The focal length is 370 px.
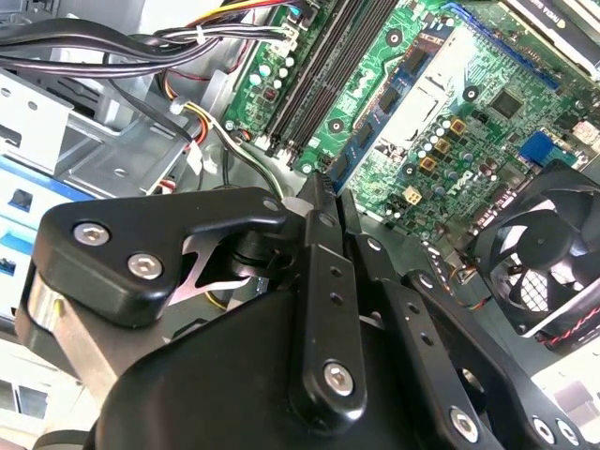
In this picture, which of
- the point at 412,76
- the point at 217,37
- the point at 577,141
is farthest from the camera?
the point at 577,141

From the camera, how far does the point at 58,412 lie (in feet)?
1.38

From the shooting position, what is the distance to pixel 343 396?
0.206 feet

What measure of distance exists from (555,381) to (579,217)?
10.0 centimetres

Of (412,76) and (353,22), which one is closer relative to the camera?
(412,76)

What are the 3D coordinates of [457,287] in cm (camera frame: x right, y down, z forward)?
(13.6, 5.6, 31.9)

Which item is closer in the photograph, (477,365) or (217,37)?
(477,365)

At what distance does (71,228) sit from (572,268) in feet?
0.83

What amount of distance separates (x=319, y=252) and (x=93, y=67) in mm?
172

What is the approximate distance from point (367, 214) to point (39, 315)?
0.957ft

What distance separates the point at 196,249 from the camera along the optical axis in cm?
9.6

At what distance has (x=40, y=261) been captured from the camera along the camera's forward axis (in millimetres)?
73

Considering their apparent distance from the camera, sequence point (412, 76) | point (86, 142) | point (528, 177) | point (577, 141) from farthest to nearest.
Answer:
point (528, 177) → point (577, 141) → point (86, 142) → point (412, 76)

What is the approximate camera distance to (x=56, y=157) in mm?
156

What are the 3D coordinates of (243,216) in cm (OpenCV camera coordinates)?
(-1.6, -0.2, 10.6)

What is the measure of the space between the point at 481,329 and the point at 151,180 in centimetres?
16.2

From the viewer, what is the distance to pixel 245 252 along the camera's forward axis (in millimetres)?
114

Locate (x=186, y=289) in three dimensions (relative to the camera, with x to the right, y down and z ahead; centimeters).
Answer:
(-3.0, 1.8, 9.8)

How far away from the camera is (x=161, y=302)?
73 mm

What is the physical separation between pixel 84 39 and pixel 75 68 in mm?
20

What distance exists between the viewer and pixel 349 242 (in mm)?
132

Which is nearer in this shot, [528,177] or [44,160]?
[44,160]

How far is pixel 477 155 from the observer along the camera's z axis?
0.31m
